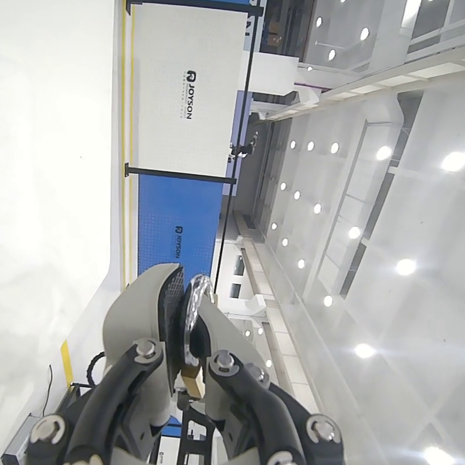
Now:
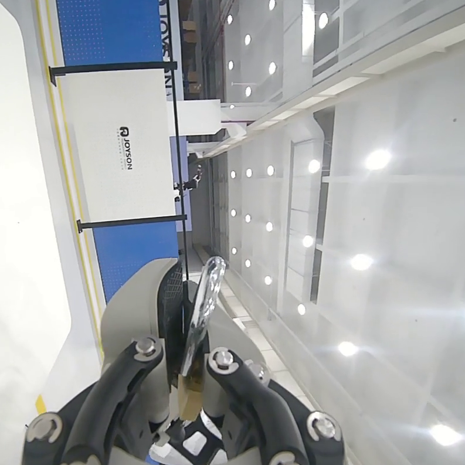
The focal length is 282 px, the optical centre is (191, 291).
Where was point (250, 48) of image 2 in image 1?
[345, 7]
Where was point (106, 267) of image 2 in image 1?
[143, 217]
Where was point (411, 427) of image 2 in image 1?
[405, 443]
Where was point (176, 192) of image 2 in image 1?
[230, 152]
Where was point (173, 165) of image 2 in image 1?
[235, 122]
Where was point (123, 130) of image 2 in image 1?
[190, 74]
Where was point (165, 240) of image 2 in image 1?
[208, 201]
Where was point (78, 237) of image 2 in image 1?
[124, 181]
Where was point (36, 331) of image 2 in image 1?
[76, 271]
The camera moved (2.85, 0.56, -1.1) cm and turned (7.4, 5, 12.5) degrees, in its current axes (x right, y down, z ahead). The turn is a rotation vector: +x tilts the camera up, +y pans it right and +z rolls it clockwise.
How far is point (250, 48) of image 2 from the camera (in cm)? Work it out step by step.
In image 1: (345, 7)
Lens distortion: too large to triangulate
Depth by eye ≈ 615.4 cm
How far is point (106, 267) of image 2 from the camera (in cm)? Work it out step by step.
In image 1: (143, 217)
Lens distortion: small
Corrected for the turn = (143, 217) rotated by (-7.4, -5, -12.5) degrees = (108, 268)
Parallax in x = 108 − 106 = 2 px, too small to triangulate
Depth by eye ≈ 317.0 cm
